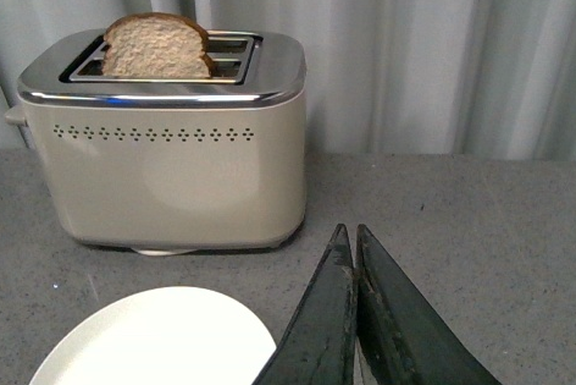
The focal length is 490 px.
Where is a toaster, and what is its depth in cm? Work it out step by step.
Location: (169, 165)
Endpoints: (34, 141), (304, 141)
Size in pixels = 304 - 34 = 270 px
Physical size ≈ 23.5 cm
Distance = focal length * physical size / size in pixels = 490 * 23.5 / 270 = 42.6 cm
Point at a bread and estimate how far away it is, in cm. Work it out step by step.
Location: (153, 45)
Endpoints: (108, 44), (207, 46)
Size in pixels = sqrt((207 - 108)^2 + (46 - 44)^2) = 99 px
Physical size ≈ 8.9 cm
Distance = focal length * physical size / size in pixels = 490 * 8.9 / 99 = 44.1 cm
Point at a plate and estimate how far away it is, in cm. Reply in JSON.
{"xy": [169, 348], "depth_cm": 39.5}
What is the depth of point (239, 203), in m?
0.445
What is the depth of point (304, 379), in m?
0.061
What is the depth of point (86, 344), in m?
0.388
